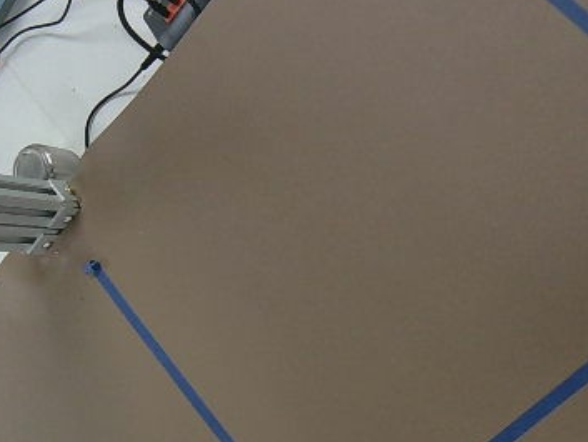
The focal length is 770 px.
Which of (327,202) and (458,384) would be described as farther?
(327,202)

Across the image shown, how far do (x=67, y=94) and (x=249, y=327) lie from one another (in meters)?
0.373

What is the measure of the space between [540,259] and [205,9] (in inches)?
12.95

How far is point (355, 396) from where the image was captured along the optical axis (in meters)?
0.574

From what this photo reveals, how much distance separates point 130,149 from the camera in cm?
66.5

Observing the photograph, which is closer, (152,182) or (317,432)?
(317,432)

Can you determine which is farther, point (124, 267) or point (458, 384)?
point (124, 267)

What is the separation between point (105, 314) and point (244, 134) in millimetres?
202

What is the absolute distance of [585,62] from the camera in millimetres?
527

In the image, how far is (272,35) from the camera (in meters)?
0.616

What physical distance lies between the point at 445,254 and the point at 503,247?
39mm

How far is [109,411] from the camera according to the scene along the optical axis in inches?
26.03

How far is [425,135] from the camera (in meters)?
0.565

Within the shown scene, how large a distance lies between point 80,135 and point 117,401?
11.97 inches

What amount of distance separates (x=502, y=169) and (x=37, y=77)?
1.761 feet

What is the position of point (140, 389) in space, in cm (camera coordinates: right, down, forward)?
(-13.2, 14.5, 64.9)

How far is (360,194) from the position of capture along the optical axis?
1.906ft

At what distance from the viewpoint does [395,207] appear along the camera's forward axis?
1.871ft

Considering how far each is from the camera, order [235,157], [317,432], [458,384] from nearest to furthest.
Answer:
[458,384] → [317,432] → [235,157]

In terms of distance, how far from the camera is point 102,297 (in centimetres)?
66.9

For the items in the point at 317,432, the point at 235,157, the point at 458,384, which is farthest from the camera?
the point at 235,157

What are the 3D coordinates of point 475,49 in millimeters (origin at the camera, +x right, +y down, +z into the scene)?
(124, -118, 555)

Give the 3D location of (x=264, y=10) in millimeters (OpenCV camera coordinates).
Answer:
(-24, -165, 620)
